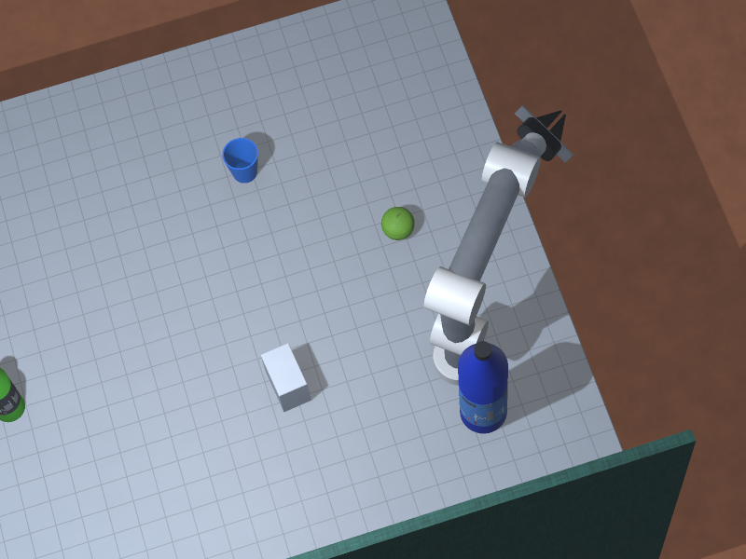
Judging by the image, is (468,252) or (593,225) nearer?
(468,252)

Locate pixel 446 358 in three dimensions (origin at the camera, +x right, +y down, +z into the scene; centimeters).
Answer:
(13.6, 14.6, 339.5)

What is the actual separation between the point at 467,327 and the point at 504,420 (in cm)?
25.1

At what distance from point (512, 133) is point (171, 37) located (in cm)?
90.4

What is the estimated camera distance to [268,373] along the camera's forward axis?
11.107ft

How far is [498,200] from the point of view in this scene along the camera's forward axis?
3225mm

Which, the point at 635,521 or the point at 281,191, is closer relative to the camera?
the point at 635,521

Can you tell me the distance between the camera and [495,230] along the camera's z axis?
3.198 metres

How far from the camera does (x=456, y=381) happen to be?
11.165ft

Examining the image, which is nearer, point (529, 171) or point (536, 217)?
point (529, 171)

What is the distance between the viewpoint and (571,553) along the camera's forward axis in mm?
3159

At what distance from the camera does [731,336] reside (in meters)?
4.211

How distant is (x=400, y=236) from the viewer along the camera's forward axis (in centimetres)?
351.6

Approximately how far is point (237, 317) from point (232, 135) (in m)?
0.397

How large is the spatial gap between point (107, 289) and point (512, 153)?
847 millimetres

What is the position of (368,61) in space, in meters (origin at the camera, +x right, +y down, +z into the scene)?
(-0.009, -0.443, 3.721)

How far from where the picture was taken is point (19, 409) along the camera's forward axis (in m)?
3.427
